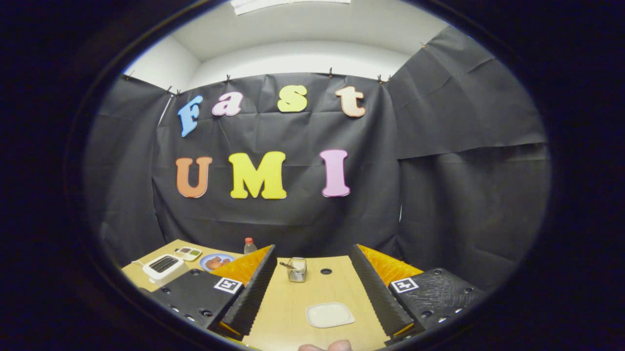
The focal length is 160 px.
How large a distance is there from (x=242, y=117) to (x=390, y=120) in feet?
3.183

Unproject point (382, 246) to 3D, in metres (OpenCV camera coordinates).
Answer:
(0.435, 0.522, 0.888)

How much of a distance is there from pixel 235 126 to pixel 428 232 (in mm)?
1340

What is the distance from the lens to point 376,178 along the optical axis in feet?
2.995

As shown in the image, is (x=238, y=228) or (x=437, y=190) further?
(x=238, y=228)

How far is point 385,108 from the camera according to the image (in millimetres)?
888

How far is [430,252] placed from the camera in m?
0.557

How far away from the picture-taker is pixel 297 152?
2.999ft

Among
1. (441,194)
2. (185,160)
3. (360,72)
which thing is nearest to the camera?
(441,194)

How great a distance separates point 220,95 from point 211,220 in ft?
3.423

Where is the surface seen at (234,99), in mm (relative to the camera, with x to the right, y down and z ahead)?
(-590, -652, 867)

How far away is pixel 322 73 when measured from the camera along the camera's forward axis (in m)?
0.903

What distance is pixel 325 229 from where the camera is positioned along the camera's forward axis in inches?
35.78

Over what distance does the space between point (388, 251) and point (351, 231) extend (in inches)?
12.78

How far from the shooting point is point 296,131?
91.7 centimetres

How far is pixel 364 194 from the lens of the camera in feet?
3.045

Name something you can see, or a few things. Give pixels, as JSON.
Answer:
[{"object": "toaster", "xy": [164, 265]}, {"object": "small pale tray", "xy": [188, 252]}]

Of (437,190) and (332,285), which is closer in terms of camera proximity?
(332,285)
